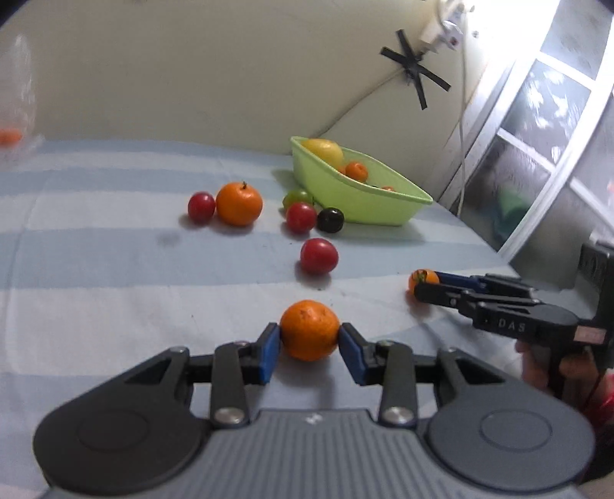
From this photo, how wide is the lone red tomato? 3.1 cm.
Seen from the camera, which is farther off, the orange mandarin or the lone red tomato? The lone red tomato.
